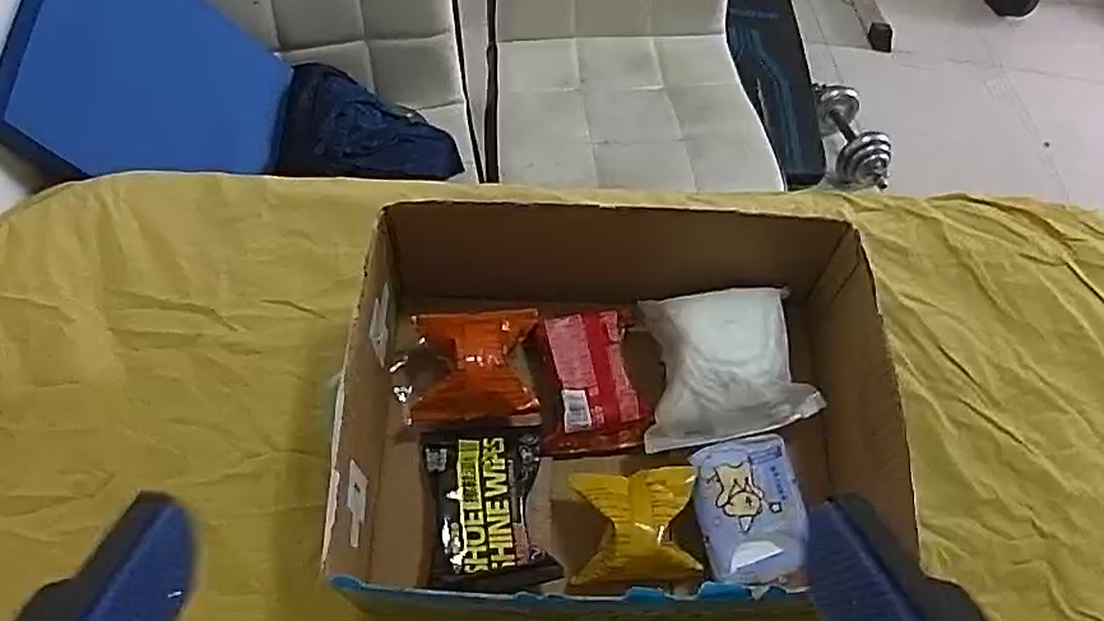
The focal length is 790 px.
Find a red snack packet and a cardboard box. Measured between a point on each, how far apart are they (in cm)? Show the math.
Red snack packet: pixel (599, 409), depth ≈ 50.9 cm
Cardboard box: pixel (436, 254), depth ≈ 54.8 cm
Gap across the image ≈ 15.1 cm
Depth gap = 54.8 - 50.9 = 3.9 cm
Distance = sqrt(gap across the image^2 + depth gap^2) = sqrt(15.1^2 + 3.9^2) = 15.6 cm
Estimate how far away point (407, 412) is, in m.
0.510
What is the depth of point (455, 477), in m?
0.493
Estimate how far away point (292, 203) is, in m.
0.651
